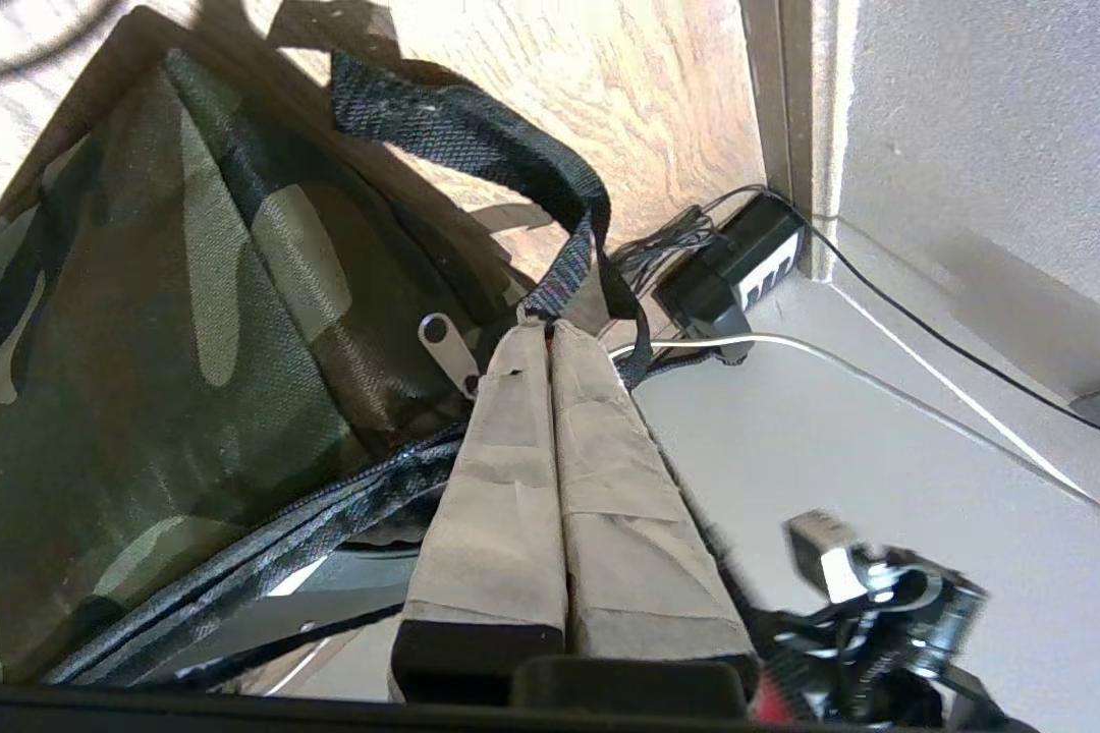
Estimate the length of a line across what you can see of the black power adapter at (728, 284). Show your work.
Real span ≈ 15.1 cm
Edge pixels: (679, 327), (801, 221)
Apparent span = √((801 − 679)² + (327 − 221)²) = 162 px
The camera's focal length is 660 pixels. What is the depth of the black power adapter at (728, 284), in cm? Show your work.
Distance = focal length × real span / apparent span = 660 × 15.1 / 162 = 61.5 cm
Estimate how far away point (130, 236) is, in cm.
21.0
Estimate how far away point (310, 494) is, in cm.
17.7
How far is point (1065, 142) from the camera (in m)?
0.295
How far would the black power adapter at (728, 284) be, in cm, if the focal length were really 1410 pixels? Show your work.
Distance = focal length × real span / apparent span = 1410 × 15.1 / 162 = 131.4 cm
